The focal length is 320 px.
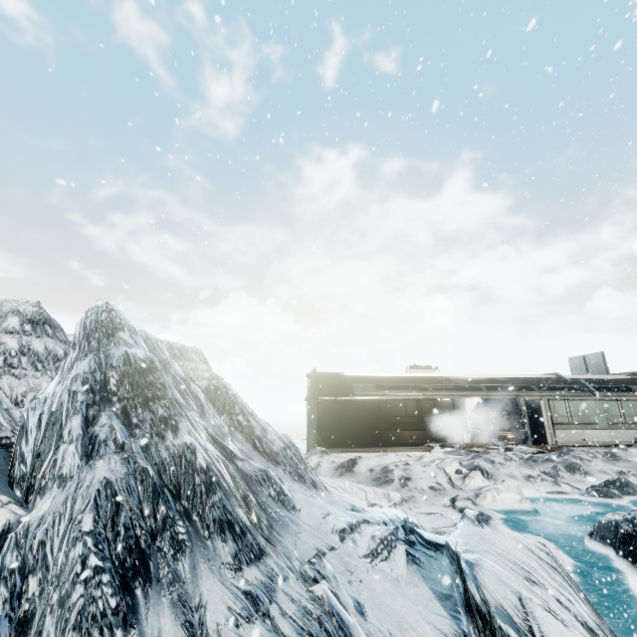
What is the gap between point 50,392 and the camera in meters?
5.50

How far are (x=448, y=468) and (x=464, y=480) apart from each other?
0.94m

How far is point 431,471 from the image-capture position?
12.7m

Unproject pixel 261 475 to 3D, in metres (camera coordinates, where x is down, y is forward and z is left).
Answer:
(2.85, 5.79, 1.04)

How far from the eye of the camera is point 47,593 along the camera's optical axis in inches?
122

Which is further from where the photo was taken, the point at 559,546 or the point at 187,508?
the point at 559,546

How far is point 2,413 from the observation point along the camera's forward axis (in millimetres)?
5508

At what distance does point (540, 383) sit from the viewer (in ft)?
73.5

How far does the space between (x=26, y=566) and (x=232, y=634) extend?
2.28 metres

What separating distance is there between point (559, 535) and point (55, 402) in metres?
12.7

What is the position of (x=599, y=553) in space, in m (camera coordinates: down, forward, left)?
(5.56, 7.53, -6.65)

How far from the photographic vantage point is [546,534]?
902 cm

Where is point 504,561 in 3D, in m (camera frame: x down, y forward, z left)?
(3.23, 4.23, -2.46)

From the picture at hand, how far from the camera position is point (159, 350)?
796 centimetres

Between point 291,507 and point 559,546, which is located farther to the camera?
point 559,546

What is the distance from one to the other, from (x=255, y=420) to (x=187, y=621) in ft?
17.6

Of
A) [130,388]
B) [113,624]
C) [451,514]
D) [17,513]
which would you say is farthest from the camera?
[451,514]

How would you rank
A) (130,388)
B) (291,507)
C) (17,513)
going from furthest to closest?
(291,507)
(130,388)
(17,513)

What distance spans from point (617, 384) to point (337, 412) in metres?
20.9

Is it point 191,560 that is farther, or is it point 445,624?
point 445,624

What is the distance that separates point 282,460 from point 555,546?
7.03 metres

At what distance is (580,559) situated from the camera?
7.46 meters

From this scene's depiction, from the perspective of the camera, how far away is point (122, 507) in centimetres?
368
